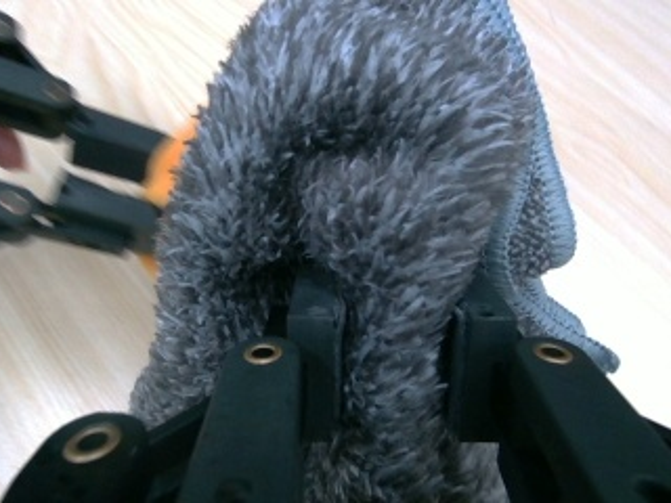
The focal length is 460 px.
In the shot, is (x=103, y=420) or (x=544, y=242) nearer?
(x=103, y=420)

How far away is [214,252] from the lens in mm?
86

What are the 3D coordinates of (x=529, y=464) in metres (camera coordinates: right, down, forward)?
(0.029, 0.032, 0.067)

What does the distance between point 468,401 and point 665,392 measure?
0.191 m

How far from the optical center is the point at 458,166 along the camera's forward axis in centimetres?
7.6

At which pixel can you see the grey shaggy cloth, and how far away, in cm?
(393, 179), 7.7 cm

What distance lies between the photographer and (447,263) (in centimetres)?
7.8

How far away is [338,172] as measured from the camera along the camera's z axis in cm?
8.0

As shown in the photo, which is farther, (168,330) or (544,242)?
(544,242)

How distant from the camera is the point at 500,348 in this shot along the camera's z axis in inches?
3.03

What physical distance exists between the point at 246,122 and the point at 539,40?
11.23 inches

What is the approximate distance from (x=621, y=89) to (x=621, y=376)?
0.180 metres

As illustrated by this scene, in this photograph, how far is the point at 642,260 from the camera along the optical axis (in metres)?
0.236

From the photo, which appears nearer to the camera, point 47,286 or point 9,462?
point 9,462

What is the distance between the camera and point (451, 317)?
3.20 inches

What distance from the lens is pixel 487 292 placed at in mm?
85

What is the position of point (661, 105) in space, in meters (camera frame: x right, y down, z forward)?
(0.202, -0.090, 0.276)

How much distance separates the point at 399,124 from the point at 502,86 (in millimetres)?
18
